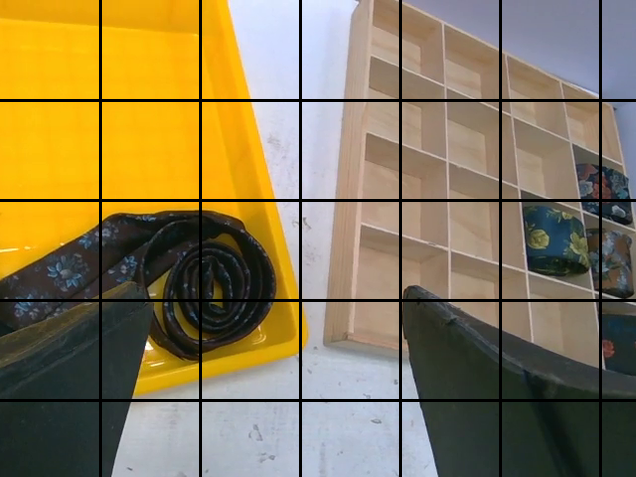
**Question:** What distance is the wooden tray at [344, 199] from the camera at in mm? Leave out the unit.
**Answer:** 461

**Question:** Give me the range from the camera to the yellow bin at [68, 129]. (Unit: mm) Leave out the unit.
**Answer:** 376

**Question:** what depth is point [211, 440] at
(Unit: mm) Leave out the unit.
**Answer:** 349

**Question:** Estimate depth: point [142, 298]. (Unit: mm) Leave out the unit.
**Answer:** 137

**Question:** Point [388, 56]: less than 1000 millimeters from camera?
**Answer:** yes

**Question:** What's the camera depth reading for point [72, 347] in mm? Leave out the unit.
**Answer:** 93

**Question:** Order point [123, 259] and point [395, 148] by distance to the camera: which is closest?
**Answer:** point [123, 259]

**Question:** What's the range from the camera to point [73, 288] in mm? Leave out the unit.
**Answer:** 331

